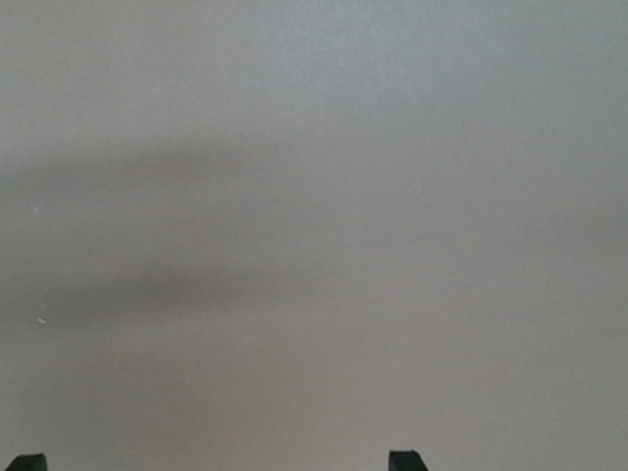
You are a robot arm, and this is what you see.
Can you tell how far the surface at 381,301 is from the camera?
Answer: 50.0cm
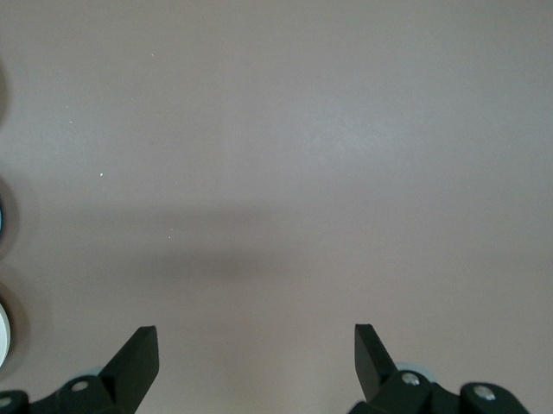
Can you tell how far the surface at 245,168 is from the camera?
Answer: 56.6cm
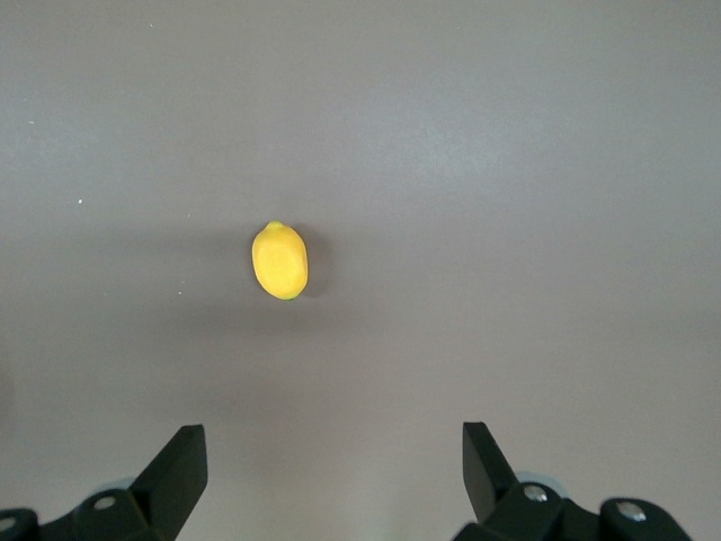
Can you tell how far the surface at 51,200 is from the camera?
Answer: 52.3cm
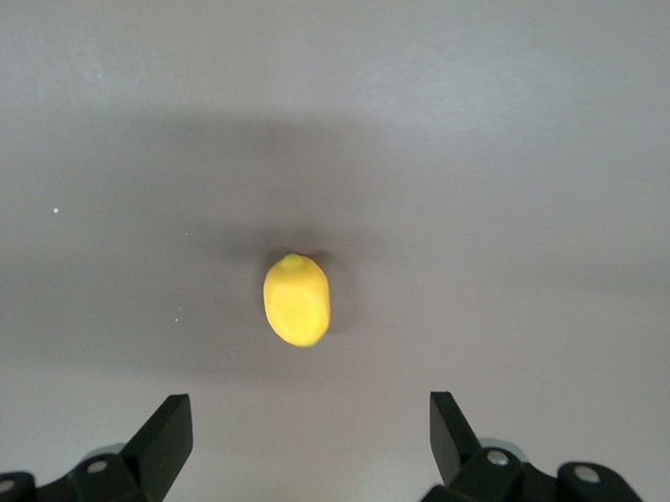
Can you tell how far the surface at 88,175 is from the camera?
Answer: 38.7cm
